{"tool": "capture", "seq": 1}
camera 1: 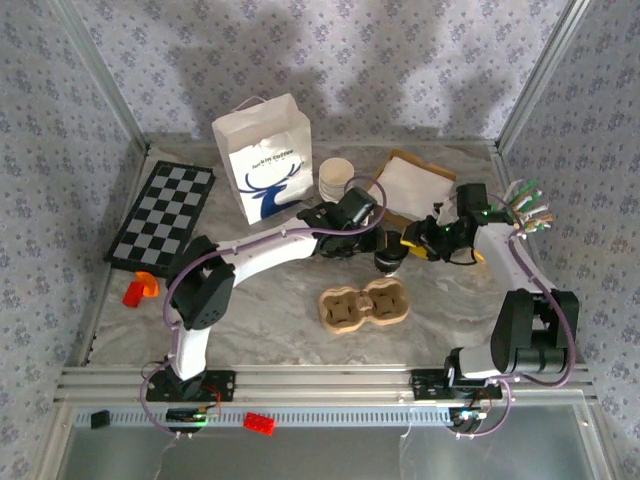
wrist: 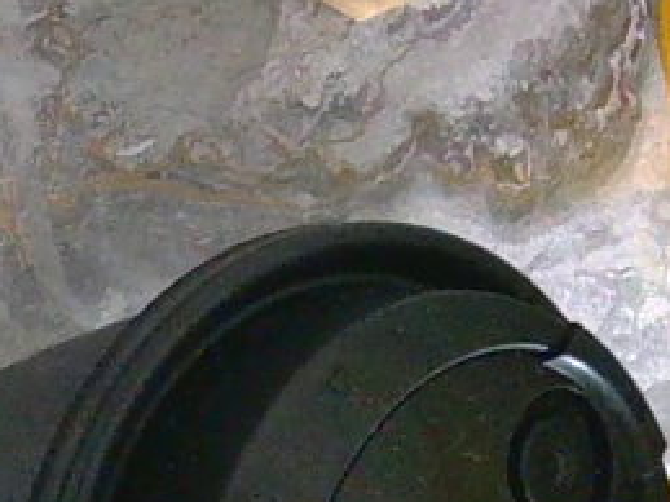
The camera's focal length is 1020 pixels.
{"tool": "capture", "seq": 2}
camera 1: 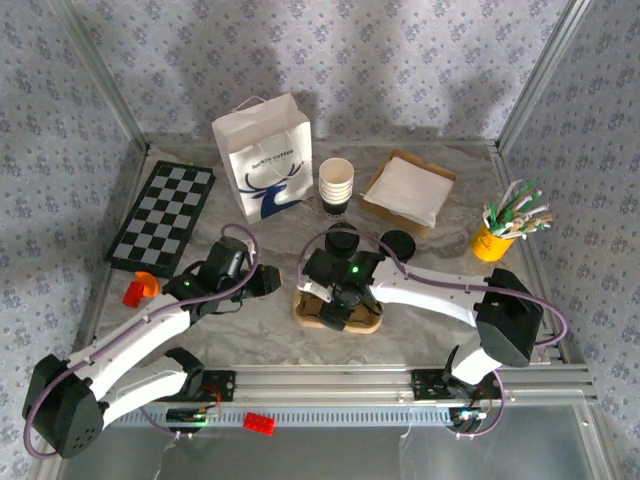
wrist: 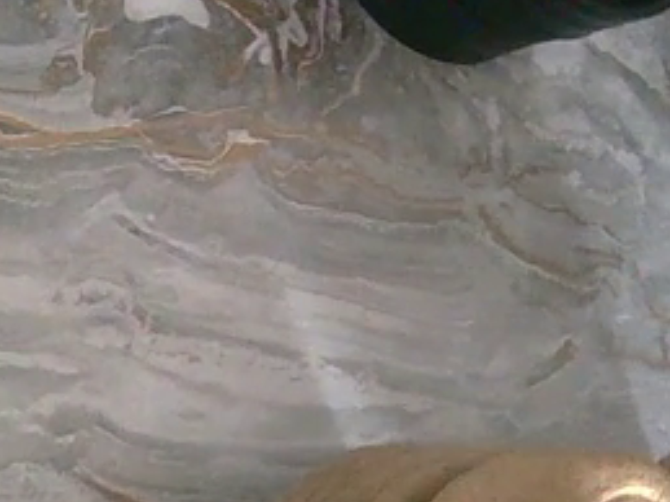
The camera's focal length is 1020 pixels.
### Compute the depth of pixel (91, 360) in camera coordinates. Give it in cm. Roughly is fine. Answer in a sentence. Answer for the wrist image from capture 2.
It's about 21 centimeters away.

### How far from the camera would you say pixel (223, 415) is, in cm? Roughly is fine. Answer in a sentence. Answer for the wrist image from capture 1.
That's 10 centimeters.

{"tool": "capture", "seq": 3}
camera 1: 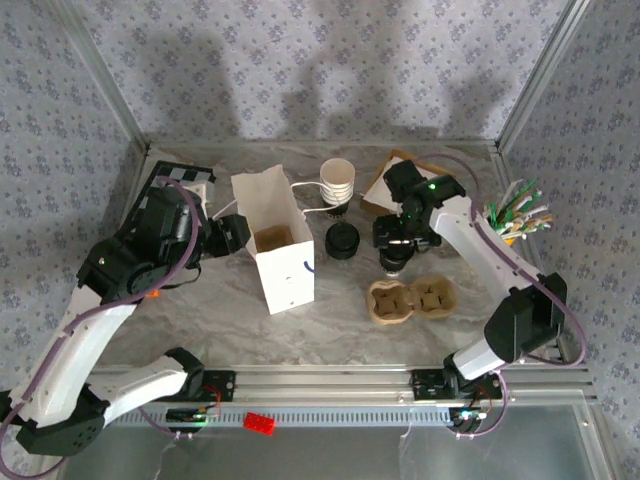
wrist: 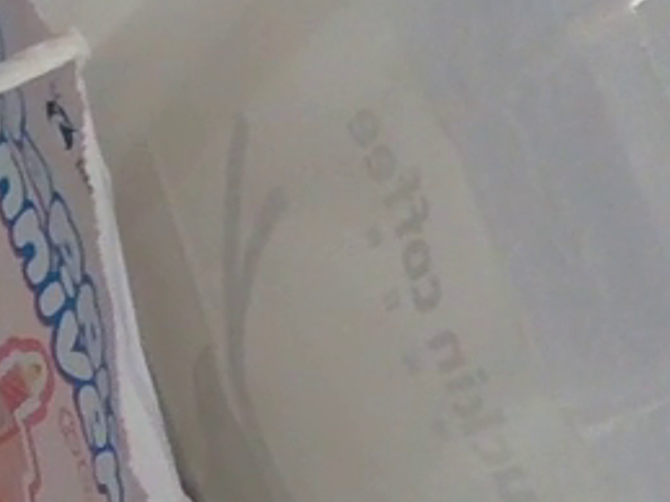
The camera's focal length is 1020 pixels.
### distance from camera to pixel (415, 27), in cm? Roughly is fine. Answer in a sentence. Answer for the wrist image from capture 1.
Its depth is about 28 centimeters.

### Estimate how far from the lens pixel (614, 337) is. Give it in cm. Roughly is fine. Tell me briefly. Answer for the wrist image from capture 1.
Roughly 32 centimeters.

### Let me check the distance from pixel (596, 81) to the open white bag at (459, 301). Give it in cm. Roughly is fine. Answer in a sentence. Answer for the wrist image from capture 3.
I'd say 6 centimeters.

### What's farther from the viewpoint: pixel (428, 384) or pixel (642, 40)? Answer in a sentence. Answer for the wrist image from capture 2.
My answer is pixel (642, 40).

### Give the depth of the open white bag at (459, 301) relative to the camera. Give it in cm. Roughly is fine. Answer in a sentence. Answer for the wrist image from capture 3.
That's 25 centimeters.

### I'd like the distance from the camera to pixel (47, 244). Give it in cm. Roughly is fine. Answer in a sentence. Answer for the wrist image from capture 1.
It's about 21 centimeters away.

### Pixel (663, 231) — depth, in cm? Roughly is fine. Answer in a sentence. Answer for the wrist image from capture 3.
Pixel (663, 231) sits about 20 centimeters away.

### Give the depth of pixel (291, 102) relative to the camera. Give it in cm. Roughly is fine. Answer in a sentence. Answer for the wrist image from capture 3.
It's about 29 centimeters away.

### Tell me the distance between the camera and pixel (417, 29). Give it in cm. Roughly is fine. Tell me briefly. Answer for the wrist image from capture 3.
24 centimeters from the camera.

